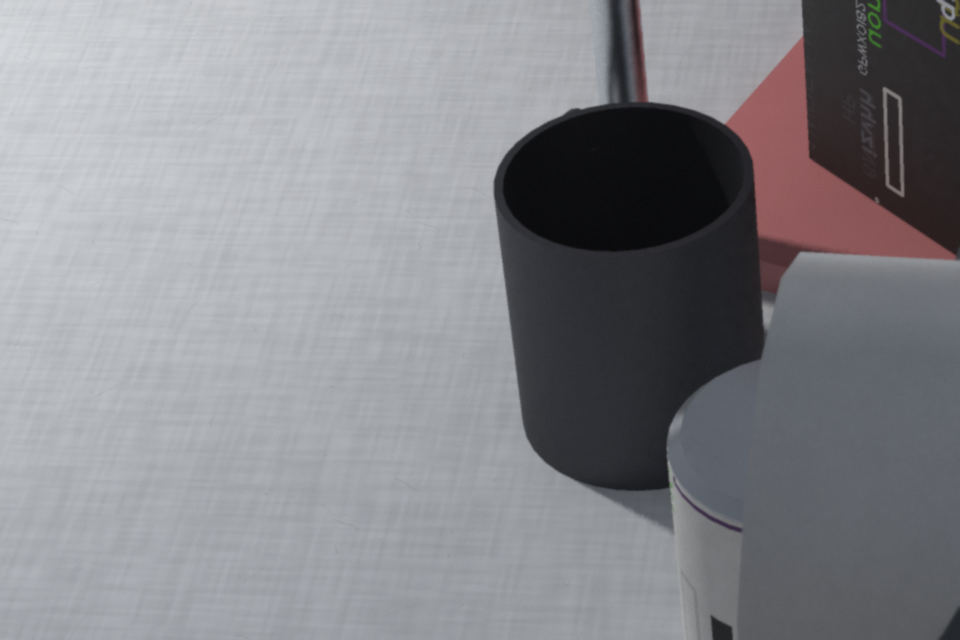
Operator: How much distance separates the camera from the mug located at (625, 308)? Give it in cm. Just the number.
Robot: 99.5
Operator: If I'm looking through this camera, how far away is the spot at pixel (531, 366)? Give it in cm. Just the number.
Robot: 103.5
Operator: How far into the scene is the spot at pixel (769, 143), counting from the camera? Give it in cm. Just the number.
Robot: 116.5
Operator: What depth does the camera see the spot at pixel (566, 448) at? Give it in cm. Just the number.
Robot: 104.4
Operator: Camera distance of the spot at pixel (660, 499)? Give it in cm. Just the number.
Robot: 103.9
